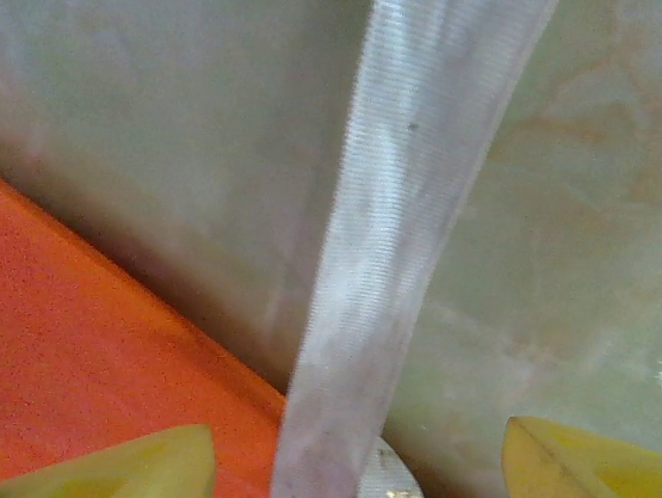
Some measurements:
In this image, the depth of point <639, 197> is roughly 0.074 m.
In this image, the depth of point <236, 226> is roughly 0.115 m.
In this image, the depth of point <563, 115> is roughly 0.072 m.
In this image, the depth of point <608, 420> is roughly 0.101 m.
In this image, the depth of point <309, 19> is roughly 0.081 m.
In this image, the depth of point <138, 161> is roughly 0.117 m.
